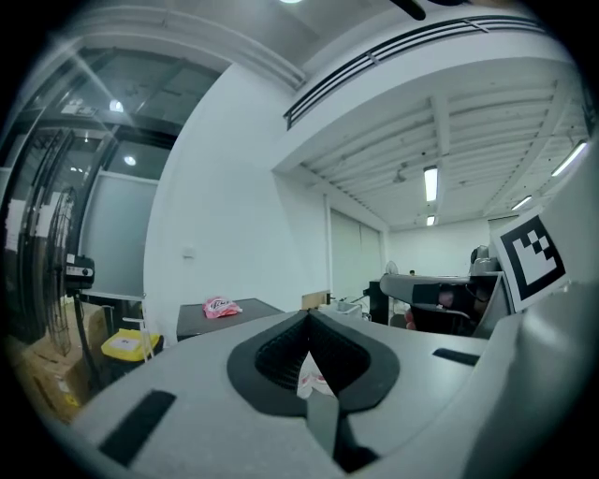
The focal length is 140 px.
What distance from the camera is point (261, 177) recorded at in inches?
64.13

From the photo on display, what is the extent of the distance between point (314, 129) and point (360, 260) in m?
3.223

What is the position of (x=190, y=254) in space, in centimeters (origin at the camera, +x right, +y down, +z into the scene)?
(-97.7, 12.7, 103.6)

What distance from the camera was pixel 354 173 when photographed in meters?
2.202

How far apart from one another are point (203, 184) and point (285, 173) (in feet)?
3.619

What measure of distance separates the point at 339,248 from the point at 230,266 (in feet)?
7.129

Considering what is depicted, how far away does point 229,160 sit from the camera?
53.48 inches

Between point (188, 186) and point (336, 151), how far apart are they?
1805 mm

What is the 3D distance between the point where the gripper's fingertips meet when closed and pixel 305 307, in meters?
1.940

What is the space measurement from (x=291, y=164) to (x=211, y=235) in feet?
4.075

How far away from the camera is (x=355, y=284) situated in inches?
126.39

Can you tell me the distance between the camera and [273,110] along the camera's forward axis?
188.7 cm

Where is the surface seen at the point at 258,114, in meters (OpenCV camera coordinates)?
(-0.668, -1.885, 1.670)

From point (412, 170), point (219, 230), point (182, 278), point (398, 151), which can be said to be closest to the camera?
point (182, 278)

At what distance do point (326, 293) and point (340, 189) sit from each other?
2011 mm

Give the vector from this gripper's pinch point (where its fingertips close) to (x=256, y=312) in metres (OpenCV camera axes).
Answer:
(-0.298, 0.403, 0.698)

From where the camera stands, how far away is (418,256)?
450.7 cm

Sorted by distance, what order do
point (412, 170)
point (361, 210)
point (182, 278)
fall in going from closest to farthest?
1. point (182, 278)
2. point (412, 170)
3. point (361, 210)

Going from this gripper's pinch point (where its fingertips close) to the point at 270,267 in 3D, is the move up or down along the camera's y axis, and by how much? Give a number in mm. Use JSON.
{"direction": "down", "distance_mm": 266}

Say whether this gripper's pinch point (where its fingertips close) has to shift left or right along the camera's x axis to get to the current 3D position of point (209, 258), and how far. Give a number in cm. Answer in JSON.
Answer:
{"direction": "left", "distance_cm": 86.2}

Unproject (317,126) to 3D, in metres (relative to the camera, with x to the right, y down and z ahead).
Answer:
(0.143, -1.108, 1.170)

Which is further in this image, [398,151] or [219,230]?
[398,151]

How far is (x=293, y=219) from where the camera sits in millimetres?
1914

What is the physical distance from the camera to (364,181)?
2397mm

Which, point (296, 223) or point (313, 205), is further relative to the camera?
point (313, 205)

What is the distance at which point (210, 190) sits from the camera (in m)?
1.200

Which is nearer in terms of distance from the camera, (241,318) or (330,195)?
(241,318)
